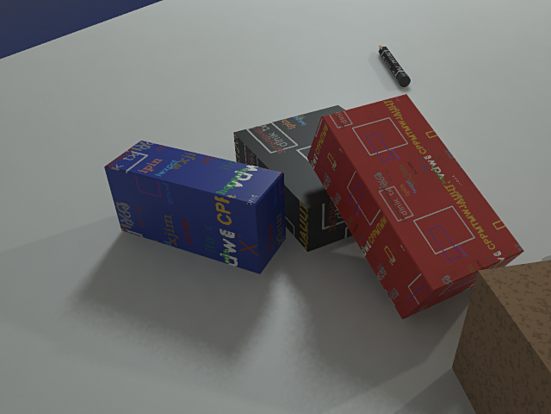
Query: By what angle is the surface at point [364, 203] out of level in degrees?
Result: Roughly 90°
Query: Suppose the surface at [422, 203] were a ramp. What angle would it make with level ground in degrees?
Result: Roughly 25°
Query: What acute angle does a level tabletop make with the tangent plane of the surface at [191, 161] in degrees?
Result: Roughly 0°
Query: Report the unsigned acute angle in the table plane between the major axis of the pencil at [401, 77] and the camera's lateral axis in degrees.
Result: Roughly 86°
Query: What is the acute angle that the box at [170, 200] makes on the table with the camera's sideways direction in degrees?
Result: Roughly 26°
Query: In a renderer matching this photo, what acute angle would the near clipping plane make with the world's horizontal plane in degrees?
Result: Roughly 54°
